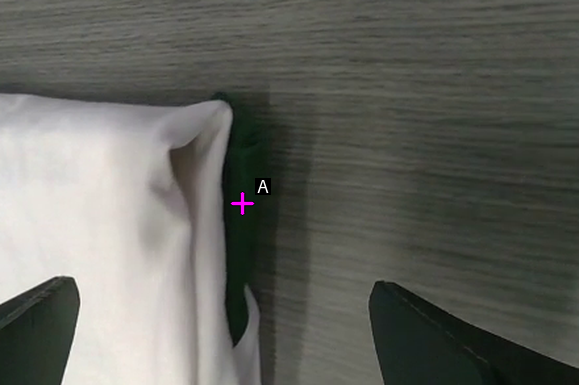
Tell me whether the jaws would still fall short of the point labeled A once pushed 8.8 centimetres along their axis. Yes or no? no
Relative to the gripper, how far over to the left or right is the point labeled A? Approximately 0.7 centimetres right.
